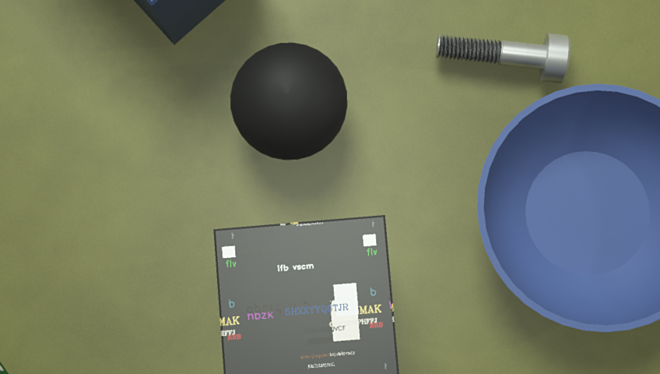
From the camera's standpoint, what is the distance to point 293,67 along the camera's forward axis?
1.751 feet

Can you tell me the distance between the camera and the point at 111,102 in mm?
585

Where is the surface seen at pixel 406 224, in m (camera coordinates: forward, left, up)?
(0.577, -0.037, -0.018)

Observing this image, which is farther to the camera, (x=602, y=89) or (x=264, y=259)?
(x=602, y=89)

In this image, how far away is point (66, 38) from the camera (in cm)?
58.9

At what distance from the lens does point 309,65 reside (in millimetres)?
537

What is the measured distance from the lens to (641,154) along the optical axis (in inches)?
22.50

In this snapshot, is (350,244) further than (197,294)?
No

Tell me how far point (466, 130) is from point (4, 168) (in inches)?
8.78

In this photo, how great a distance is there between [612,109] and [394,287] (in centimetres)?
13.1

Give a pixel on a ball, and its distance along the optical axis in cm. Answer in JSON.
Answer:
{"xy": [289, 100], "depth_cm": 53.0}

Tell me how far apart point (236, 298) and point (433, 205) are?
0.520 ft

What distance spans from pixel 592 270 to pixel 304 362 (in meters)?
0.184

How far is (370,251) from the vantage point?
17.72 inches

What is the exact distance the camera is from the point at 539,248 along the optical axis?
572mm

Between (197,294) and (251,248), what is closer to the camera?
(251,248)

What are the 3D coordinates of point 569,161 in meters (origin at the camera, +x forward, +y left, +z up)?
(0.576, -0.114, 0.012)

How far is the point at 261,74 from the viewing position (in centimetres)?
53.5
